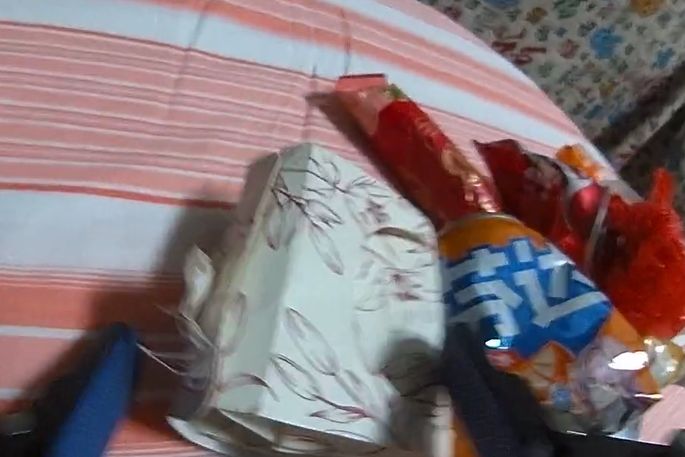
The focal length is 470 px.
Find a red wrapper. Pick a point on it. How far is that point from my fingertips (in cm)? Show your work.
Where the fingertips would meet: at (286, 325), depth ≈ 13.1 cm
Red wrapper: at (428, 166), depth ≈ 19.4 cm
Forward = object depth - fingertip depth = 19.4 - 13.1 = 6.3 cm
Right of the fingertips ≈ 6.0 cm
Down from the fingertips ≈ -5.1 cm
Total distance = sqrt(forward^2 + right^2 + down^2) = sqrt(6.3^2 + 6.0^2 + (-5.1)^2) = 10.1 cm
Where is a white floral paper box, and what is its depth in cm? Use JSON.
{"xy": [322, 310], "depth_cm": 10.2}
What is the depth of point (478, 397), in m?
0.09
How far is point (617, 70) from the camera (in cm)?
72.0
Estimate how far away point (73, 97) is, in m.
0.15
